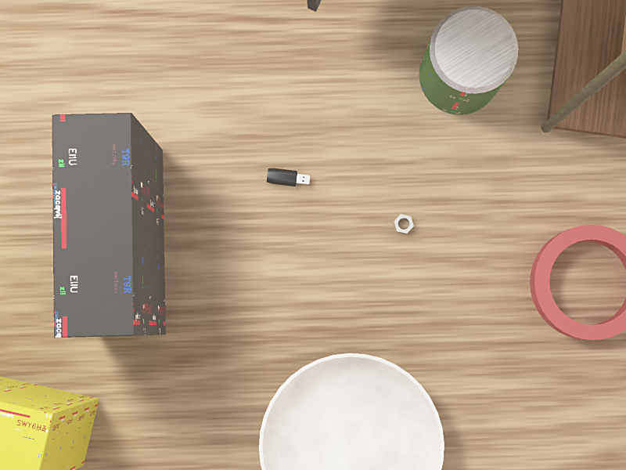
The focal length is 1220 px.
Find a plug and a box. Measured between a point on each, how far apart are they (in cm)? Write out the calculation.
Plug: pixel (286, 177), depth ≈ 110.4 cm
Box: pixel (107, 227), depth ≈ 91.6 cm
Difference in the image plane ≈ 13.9 cm
Depth difference = 110.4 − 91.6 = 18.8 cm
Distance = √(difference in the image plane² + depth difference²) = √(13.9² + 18.8²) = 23.4 cm
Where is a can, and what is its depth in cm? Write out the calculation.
Location: (468, 59)
Edge pixels: (431, 36), (503, 84)
Size in the image = √((503 − 431)² + (84 − 36)²) = 87 px
Physical size ≈ 7.1 cm
Depth = focal length × physical size ÷ size in the image = 1220 × 7.1 ÷ 87 = 99.6 cm
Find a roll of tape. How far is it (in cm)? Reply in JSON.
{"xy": [543, 284], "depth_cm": 108.3}
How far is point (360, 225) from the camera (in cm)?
111.1
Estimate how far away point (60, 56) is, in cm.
112.3
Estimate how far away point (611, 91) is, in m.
1.110
